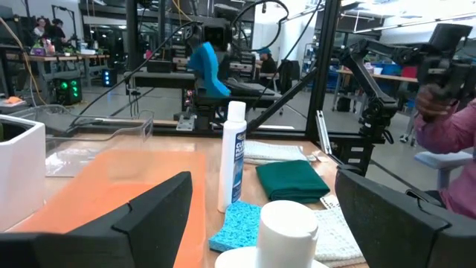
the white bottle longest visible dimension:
16.8 centimetres
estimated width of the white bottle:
3.6 centimetres
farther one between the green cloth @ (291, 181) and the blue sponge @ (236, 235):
The green cloth
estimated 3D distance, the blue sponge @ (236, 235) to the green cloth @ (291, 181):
17.4 centimetres
